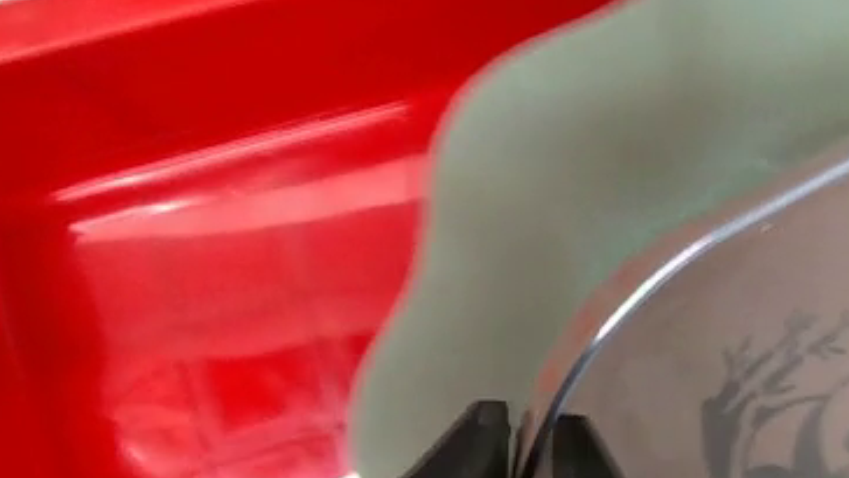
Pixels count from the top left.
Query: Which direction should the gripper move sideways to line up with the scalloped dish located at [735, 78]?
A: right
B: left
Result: A
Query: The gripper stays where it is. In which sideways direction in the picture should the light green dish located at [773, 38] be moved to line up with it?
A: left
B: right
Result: A
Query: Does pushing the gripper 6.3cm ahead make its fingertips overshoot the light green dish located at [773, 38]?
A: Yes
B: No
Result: B
